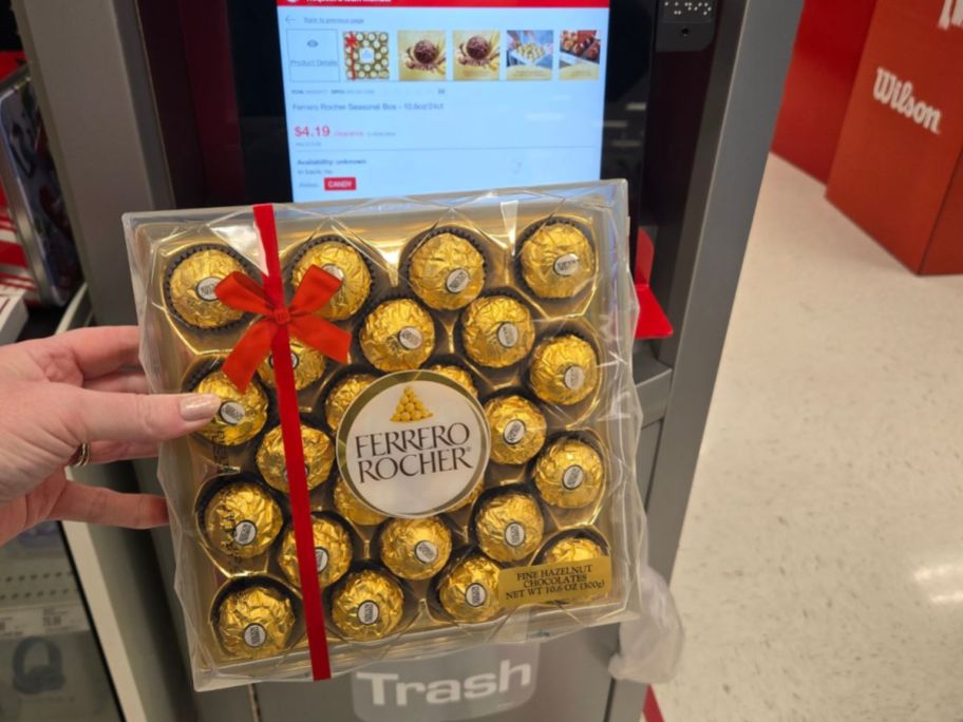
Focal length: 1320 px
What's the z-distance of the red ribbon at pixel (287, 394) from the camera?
22.0 inches.
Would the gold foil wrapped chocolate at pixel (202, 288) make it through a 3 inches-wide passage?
Yes.
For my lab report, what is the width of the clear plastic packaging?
8.8 inches.
